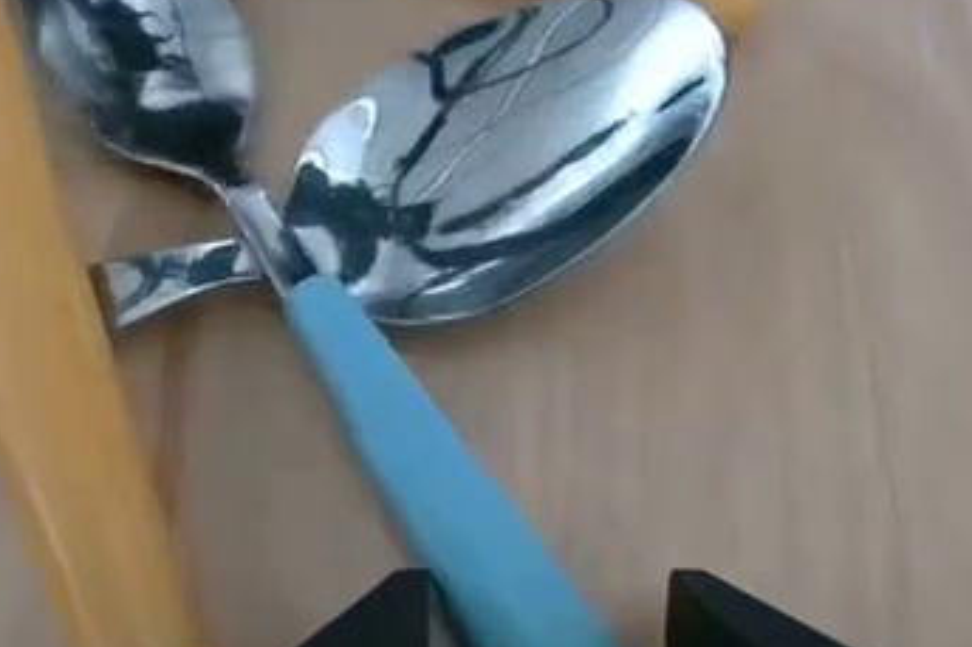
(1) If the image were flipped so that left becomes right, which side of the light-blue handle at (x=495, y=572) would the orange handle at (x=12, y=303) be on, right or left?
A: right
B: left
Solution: A
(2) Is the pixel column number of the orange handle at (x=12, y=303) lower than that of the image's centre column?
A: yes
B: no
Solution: A
